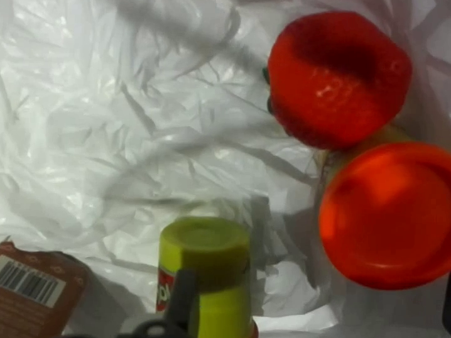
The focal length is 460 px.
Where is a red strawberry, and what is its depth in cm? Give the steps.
Pixel: (339, 67)
Endpoints: (280, 33), (383, 125)
Size in the image = √((383 − 280)² + (125 − 33)²) = 138 px
True size ≈ 4.4 cm
Depth = focal length × true size ÷ size in the image = 460 × 4.4 ÷ 138 = 14.7 cm
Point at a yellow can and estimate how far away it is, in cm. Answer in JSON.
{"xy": [202, 242], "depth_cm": 18.2}
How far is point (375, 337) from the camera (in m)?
0.23
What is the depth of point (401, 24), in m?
0.15
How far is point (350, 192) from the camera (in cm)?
14.5
